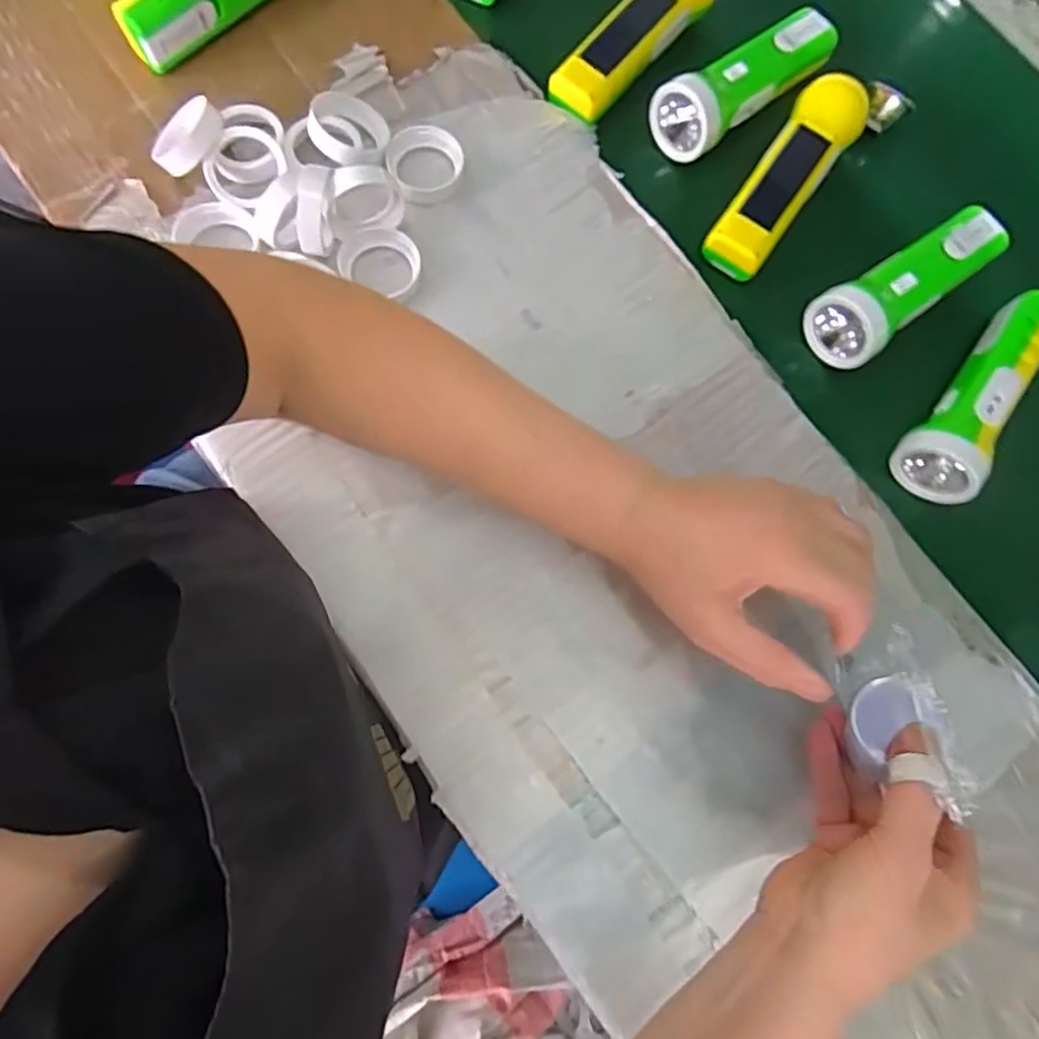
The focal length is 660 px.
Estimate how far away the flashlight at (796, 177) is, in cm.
46.6
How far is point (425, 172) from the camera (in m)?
0.460
